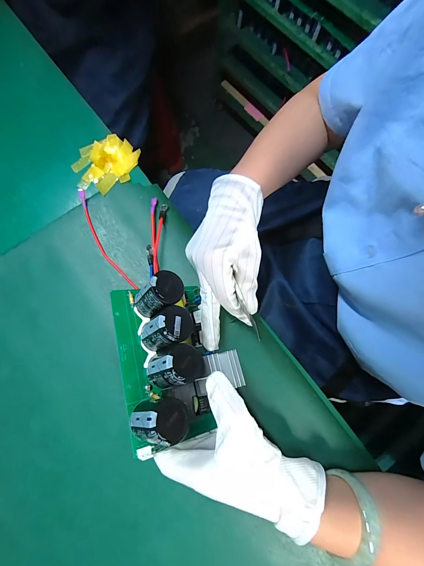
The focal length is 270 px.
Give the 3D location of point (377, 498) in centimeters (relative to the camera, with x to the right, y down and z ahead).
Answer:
(15.2, 19.9, 25.6)

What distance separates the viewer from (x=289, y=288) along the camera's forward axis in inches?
15.83

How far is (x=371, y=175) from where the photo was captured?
0.977 feet

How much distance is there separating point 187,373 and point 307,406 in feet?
0.528

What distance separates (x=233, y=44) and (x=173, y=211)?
1046 millimetres

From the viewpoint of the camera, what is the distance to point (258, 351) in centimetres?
32.7

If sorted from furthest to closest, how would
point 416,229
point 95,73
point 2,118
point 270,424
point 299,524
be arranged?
point 95,73, point 2,118, point 270,424, point 416,229, point 299,524

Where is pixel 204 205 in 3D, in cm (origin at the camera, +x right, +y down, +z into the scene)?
(-1.5, -15.1, 54.0)

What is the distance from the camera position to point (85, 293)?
33.4cm

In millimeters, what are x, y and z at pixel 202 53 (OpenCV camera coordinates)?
(-40, -903, 1090)

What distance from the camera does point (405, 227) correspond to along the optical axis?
25.2cm

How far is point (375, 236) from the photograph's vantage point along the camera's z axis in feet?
0.931

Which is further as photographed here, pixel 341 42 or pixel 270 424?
pixel 341 42

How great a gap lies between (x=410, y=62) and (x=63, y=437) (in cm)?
48.6

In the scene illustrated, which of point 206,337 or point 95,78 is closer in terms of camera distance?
point 206,337

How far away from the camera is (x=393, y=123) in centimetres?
26.5

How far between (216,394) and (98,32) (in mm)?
958

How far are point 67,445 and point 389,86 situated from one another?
0.474 metres

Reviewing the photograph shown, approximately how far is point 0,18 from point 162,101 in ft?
2.194

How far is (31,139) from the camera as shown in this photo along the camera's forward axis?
1.300 feet

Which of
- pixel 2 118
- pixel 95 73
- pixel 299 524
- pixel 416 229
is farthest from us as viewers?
pixel 95 73

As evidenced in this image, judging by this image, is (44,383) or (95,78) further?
(95,78)

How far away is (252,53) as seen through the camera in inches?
39.69
